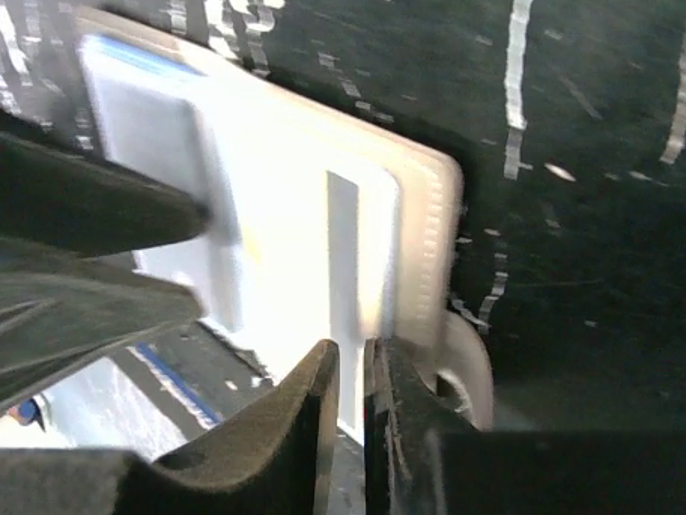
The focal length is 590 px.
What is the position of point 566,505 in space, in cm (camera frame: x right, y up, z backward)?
(1.2, -1.3, -3.0)

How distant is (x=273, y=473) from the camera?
70mm

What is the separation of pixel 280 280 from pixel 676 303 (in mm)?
107

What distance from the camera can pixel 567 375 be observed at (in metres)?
0.123

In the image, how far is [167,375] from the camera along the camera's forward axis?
0.331m

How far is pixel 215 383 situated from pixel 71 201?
13.9 cm

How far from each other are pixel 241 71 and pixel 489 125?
0.248 ft

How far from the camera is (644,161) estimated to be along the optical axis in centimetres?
9.3

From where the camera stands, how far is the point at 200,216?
189 mm

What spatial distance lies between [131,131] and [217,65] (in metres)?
0.052

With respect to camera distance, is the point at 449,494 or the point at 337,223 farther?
the point at 337,223

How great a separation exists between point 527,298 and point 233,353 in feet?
0.537

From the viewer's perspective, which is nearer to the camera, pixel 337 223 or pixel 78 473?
pixel 78 473

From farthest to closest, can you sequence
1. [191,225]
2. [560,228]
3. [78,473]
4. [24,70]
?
[24,70]
[191,225]
[560,228]
[78,473]

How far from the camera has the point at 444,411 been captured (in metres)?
0.092

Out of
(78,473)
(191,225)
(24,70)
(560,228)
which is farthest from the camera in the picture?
(24,70)

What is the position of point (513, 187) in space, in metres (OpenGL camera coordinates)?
(0.033, 0.014, -0.114)

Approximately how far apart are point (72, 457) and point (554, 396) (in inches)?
4.56

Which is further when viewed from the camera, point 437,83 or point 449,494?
point 437,83

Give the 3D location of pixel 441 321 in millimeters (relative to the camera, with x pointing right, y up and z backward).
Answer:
(23, -15, -139)

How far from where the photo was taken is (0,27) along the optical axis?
280 millimetres

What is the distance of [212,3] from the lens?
158 mm

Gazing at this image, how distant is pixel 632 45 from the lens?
87 millimetres
